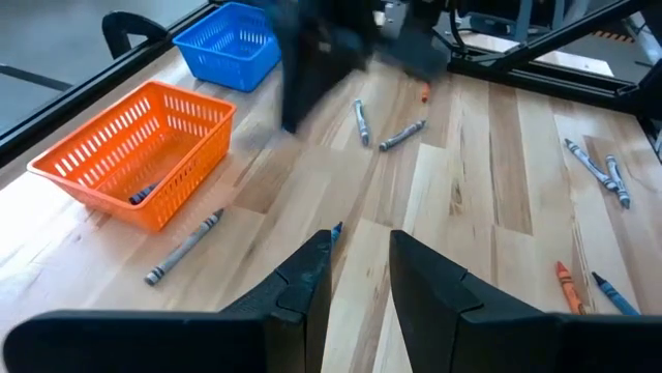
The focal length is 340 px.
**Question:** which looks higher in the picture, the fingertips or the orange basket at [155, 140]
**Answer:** The orange basket at [155, 140].

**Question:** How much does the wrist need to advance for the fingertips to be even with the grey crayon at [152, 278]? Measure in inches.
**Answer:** 5.5 inches.

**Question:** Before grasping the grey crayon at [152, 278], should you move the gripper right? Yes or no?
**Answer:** No.

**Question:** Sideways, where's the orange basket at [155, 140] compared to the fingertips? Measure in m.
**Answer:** Left by 0.217 meters.

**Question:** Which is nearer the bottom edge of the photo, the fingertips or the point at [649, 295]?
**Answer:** The point at [649, 295].

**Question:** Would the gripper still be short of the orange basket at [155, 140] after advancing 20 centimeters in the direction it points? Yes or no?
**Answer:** Yes.

